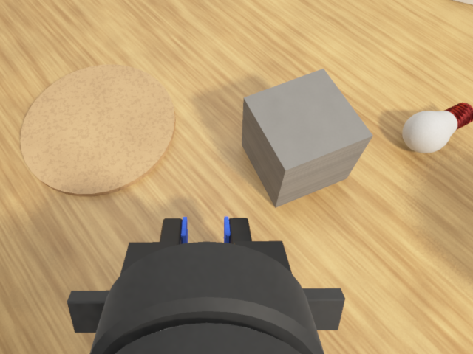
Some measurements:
- Forward gap along the gripper's axis between gripper tips and the coaster at 98,130? Use cm.
- Approximately 8.7 centimetres.
- Does the bulb at 435,127 appear on the left or right relative to the tool tip?
- Right.
- In the wrist camera image, what side-to-side and up-down translation aligns the tool tip with the cube at 301,136? Use cm.
- 4.8 centimetres to the right and 3.6 centimetres up.
- what's the in-plane offset to the coaster at 98,130 from the tool tip's line
Use cm.
- 7.0 centimetres to the left and 1.6 centimetres up.
- Which is the closer one to the gripper tips, the surface at 192,7 or the surface at 423,260?
- The surface at 423,260.
- Is the cube at 301,136 beyond where the jaws end up after a 3.7 centimetres advance along their pointing direction? True or false?
- False.
